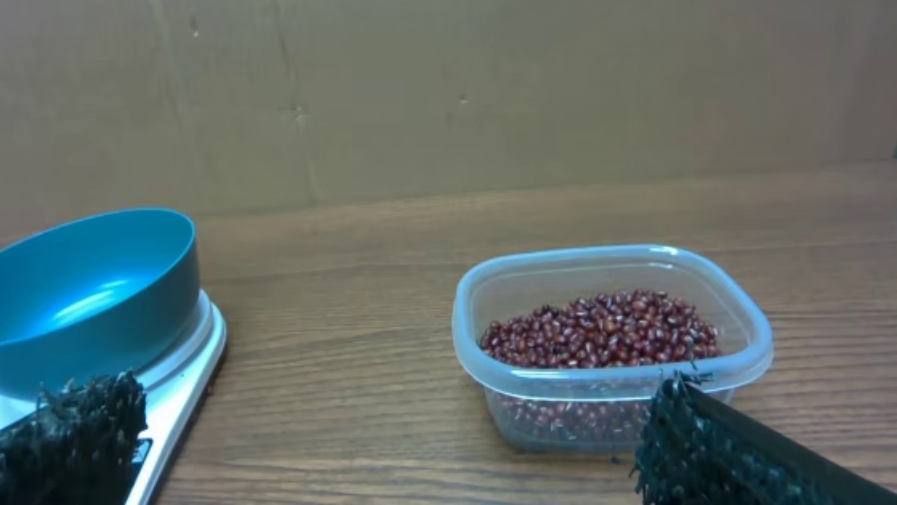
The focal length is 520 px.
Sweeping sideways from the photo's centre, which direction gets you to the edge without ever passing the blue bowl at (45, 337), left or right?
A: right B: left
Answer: A
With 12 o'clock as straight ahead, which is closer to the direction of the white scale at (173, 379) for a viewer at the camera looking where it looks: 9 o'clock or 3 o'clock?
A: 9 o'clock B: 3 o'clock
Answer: A
